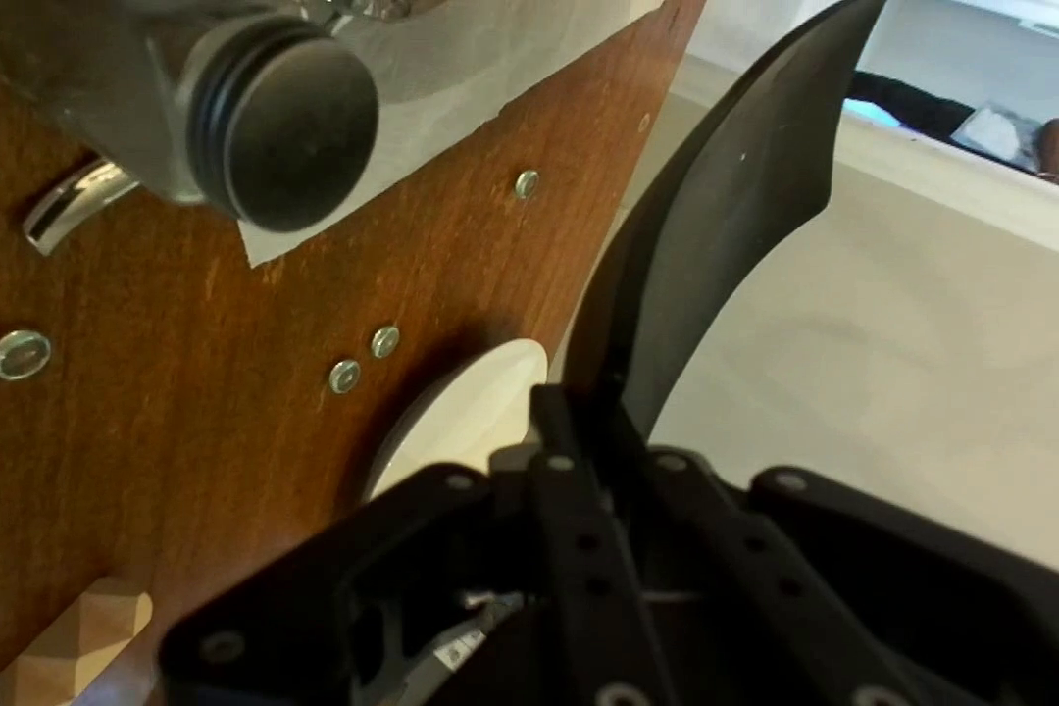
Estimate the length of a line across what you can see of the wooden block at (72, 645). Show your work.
True size ≈ 3.2 cm
Opposite edges: (51, 624), (99, 673)
Apparent size = √((99 - 51)² + (673 - 624)²) = 69 px
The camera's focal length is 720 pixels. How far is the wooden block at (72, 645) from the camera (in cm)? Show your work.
Depth = focal length × true size / apparent size = 720 × 3.2 / 69 = 33.4 cm
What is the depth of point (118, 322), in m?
0.27
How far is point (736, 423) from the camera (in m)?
1.96
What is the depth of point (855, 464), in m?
1.82
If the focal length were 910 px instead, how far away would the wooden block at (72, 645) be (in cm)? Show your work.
Depth = focal length × true size / apparent size = 910 × 3.2 / 69 = 42.2 cm
